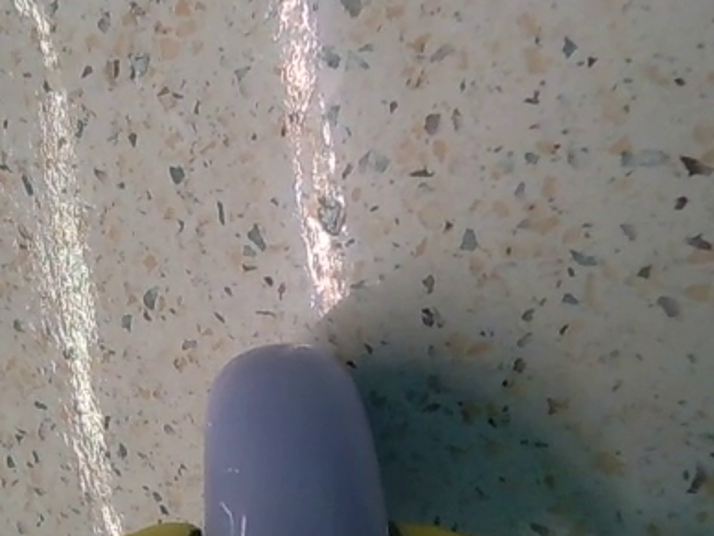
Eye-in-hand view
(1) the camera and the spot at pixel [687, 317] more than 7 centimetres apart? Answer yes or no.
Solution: yes
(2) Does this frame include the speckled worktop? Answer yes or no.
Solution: yes
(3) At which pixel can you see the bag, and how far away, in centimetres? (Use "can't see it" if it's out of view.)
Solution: can't see it
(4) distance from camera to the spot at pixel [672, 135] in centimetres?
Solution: 8.8 centimetres
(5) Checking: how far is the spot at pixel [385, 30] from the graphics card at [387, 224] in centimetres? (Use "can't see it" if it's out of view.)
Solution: can't see it
